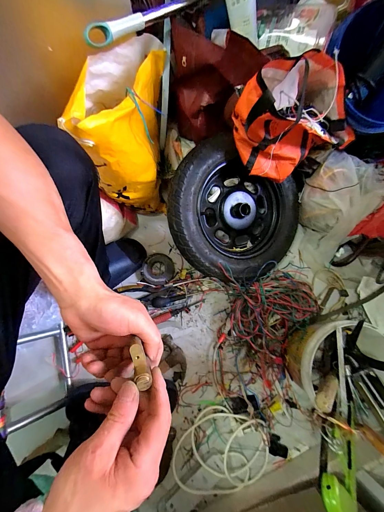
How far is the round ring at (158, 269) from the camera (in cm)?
69.4
